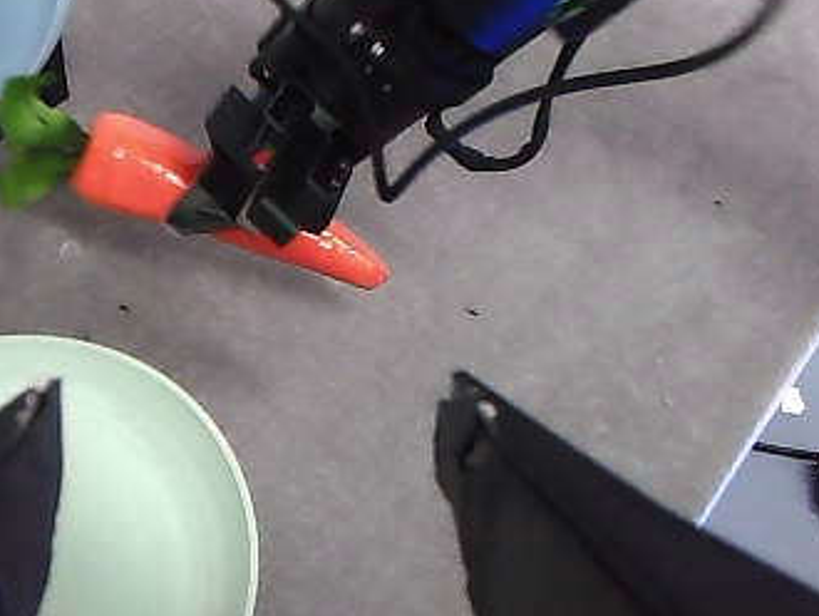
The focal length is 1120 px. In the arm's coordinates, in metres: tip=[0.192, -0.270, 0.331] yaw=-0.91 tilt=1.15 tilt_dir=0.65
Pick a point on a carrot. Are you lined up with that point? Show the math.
Carrot: pixel (147, 170)
Going straight down, the gripper lands: below the picture
Gap right in the picture ≈ -0.042 m
Gap up in the picture ≈ 0.292 m
Picture right, in the arm's axes = (cos(yaw), sin(yaw)) = (cos(-0.91), sin(-0.91)) = (0.614, -0.790)
Picture up, in the arm's axes = (-sin(yaw), cos(yaw)) = (0.790, 0.614)
Move = gap right × picture right + gap up × picture up = -0.042 × (0.614, -0.790) + 0.292 × (0.790, 0.614) = (0.205, 0.212) m
Target = tip + move = (0.192, -0.270) + (0.205, 0.212) = (0.397, -0.058) m
Length of the move = √(0.205² + 0.212²) = 0.295 m
Lined up (within 0.02 m)? 0.295 ≥ 0.02, so no
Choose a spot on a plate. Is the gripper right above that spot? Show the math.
Plate: pixel (147, 560)
Going straight down, the gripper lands: below the picture
Gap right in the picture ≈ -0.034 m
Gap up in the picture ≈ 0.138 m
Picture right, in the arm's axes = (cos(yaw), sin(yaw)) = (cos(-0.91), sin(-0.91)) = (0.614, -0.790)
Picture up, in the arm's axes = (-sin(yaw), cos(yaw)) = (0.790, 0.614)
Move = gap right × picture right + gap up × picture up = -0.034 × (0.614, -0.790) + 0.138 × (0.790, 0.614) = (0.088, 0.112) m
Target = tip + move = (0.192, -0.270) + (0.088, 0.112) = (0.280, -0.158) m
Length of the move = √(0.088² + 0.112²) = 0.142 m
Lined up (within 0.02 m)? 0.142 ≥ 0.02, so no
